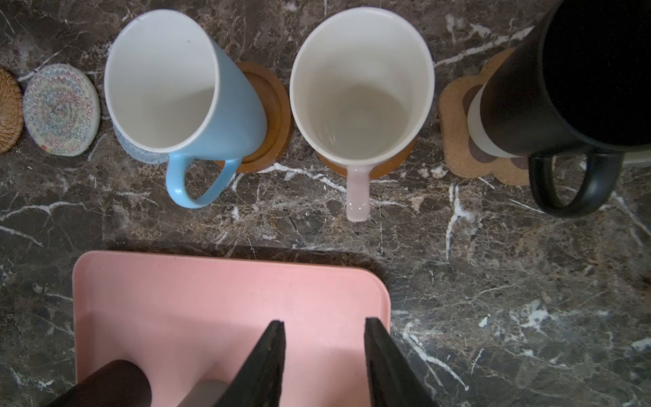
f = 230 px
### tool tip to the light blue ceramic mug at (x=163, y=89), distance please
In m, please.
0.206m

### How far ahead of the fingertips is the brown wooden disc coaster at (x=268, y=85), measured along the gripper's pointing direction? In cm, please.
20.5cm

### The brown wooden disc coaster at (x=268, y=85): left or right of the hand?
Left

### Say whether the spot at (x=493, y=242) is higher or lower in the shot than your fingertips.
Higher

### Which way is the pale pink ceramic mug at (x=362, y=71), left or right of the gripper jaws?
Right

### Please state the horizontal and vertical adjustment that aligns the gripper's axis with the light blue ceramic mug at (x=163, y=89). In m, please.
0.127m to the left, 0.080m up

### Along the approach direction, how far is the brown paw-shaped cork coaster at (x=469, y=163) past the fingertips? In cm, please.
14.8cm

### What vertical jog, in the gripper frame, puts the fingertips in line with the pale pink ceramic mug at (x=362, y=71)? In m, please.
0.092m up

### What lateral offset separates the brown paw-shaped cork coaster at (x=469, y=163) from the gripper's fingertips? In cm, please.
14.0cm to the right

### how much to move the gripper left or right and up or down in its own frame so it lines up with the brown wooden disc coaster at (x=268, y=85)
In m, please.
0.057m to the left, 0.082m up

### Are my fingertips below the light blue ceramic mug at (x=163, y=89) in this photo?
Yes

